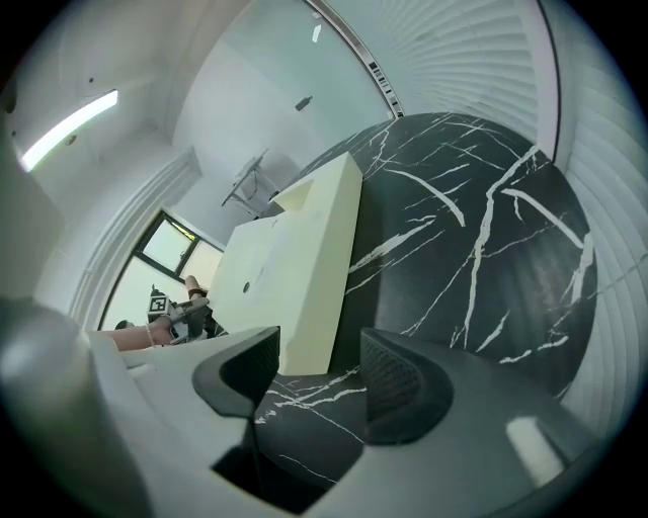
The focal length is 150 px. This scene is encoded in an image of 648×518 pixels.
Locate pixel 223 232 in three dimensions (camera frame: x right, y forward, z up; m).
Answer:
(-1.982, 2.776, 0.411)

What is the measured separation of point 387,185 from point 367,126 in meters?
1.98

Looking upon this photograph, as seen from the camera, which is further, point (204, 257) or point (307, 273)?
point (204, 257)

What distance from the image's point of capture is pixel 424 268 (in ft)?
0.43

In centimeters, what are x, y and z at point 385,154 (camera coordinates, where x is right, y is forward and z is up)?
(13.4, 27.7, 20.7)

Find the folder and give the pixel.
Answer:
[294, 263]

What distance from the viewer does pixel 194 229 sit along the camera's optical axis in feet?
7.83

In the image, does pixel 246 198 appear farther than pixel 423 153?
Yes

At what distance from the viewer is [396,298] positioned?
13.6 centimetres

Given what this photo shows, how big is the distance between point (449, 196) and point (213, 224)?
11.168 feet

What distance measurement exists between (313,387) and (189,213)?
3357mm

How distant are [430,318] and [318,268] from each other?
0.10 meters

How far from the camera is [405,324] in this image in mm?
118

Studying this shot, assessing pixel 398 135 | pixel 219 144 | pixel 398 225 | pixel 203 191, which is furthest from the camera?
pixel 203 191

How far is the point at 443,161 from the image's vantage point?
0.17 m

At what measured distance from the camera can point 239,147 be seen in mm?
1977

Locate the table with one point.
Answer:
[486,233]

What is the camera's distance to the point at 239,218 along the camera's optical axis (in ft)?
10.11

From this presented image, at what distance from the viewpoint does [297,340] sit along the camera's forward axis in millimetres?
120
